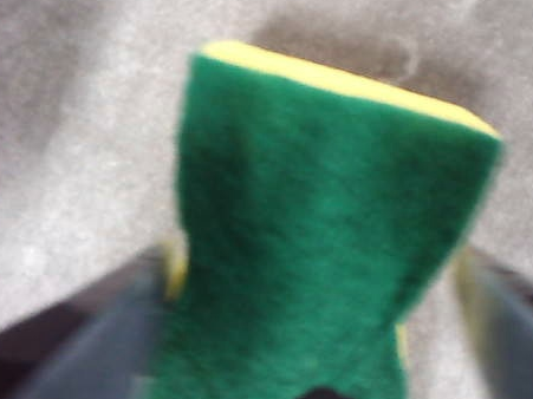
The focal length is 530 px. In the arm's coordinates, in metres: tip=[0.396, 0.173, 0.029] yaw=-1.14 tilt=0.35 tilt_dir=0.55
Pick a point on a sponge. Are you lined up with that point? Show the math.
Sponge: at (332, 184)
Going straight down, the gripper lands at: (313, 253)
Offset right in the picture ≈ 0.005 m
Offset up in the picture ≈ 0.020 m
Picture right, in the arm's axes = (cos(yaw), sin(yaw)) = (cos(-1.14), sin(-1.14)) = (0.418, -0.909)
Picture up, in the arm's axes = (-sin(yaw), cos(yaw)) = (0.909, 0.418)
Move = offset right · picture right + offset up · picture up = 0.005 · (0.418, -0.909) + 0.020 · (0.909, 0.418) = (0.020, 0.004) m
New position = tip + move = (0.396, 0.173) + (0.020, 0.004) = (0.416, 0.177) m
Distance to move = √(0.020² + 0.004²) = 0.02040 m
Lined up (within 0.02 m)? 0.02040 ≥ 0.02, so no
